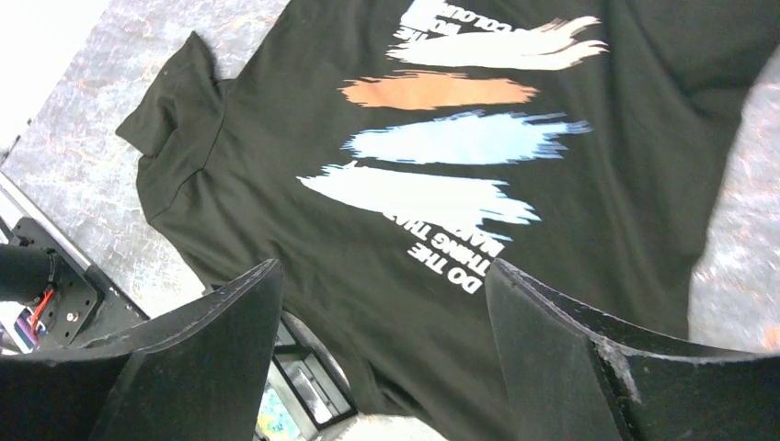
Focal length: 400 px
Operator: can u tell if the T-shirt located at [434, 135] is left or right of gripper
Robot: right
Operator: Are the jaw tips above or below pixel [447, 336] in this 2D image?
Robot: above
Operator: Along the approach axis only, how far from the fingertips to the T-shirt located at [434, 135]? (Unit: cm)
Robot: 20.0 cm
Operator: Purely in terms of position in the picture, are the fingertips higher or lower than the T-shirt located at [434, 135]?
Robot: lower
